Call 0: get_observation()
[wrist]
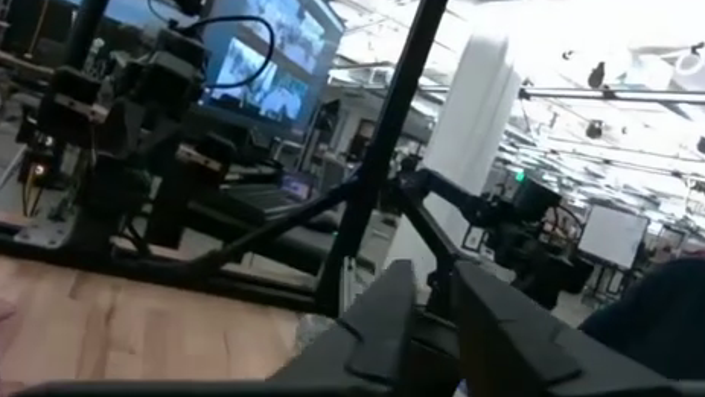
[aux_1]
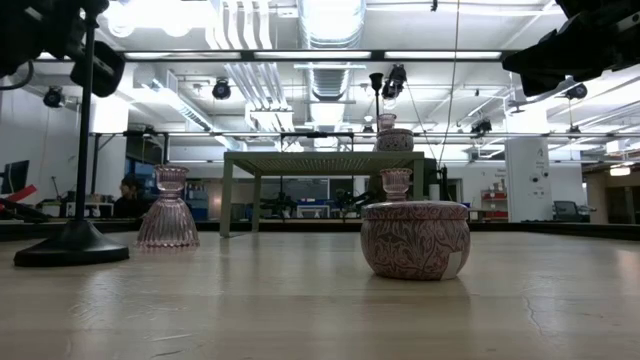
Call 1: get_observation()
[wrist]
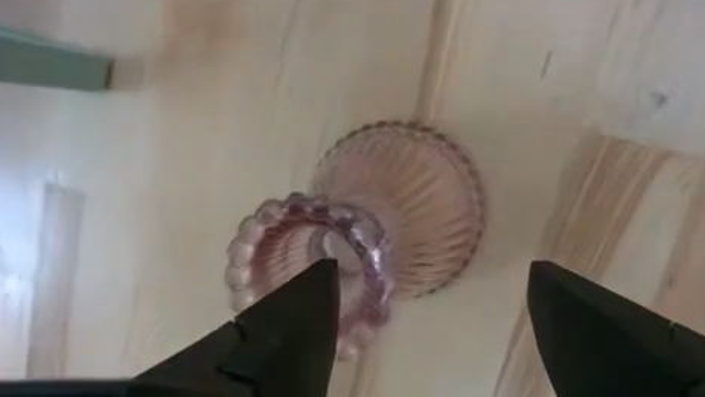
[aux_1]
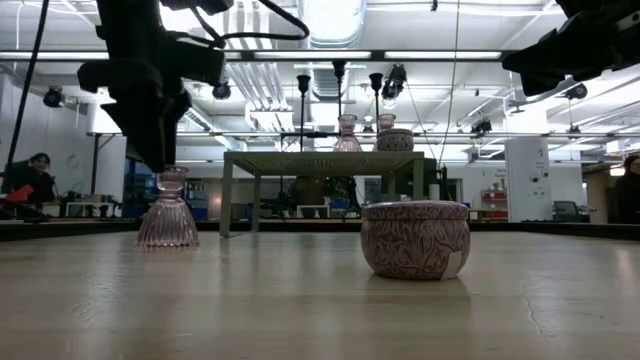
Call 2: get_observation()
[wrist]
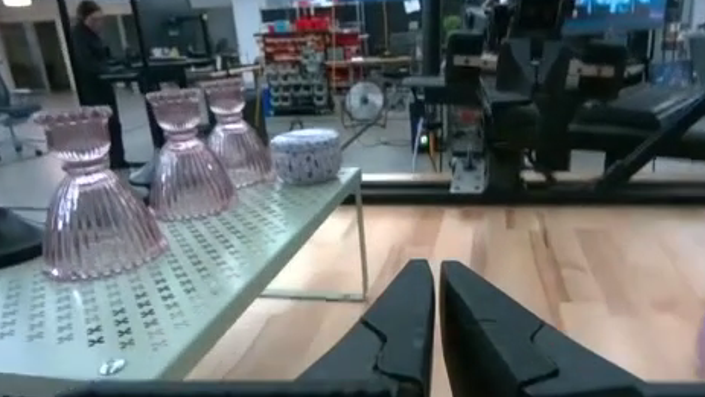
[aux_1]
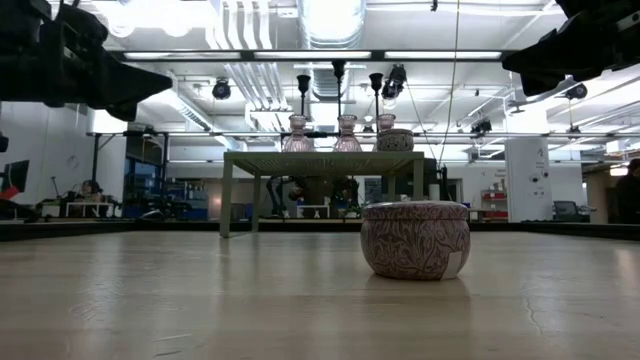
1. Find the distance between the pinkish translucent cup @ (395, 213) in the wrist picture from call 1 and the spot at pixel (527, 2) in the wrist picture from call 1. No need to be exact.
about 10 centimeters
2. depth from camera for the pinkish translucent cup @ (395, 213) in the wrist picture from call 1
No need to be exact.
about 21 centimeters
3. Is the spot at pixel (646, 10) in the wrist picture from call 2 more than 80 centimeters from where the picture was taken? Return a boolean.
true
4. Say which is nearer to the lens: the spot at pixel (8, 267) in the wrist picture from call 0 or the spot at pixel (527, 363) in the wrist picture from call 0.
the spot at pixel (527, 363) in the wrist picture from call 0
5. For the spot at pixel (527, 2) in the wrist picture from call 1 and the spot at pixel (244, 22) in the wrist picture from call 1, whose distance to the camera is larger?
the spot at pixel (244, 22) in the wrist picture from call 1
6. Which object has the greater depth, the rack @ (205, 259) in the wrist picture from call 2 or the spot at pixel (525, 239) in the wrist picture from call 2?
the spot at pixel (525, 239) in the wrist picture from call 2
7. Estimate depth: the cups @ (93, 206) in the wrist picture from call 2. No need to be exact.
about 30 centimeters
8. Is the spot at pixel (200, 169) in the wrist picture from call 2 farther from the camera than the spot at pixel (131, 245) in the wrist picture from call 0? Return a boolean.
false
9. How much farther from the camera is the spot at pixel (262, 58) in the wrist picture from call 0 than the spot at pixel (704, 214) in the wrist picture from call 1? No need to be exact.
103 centimeters
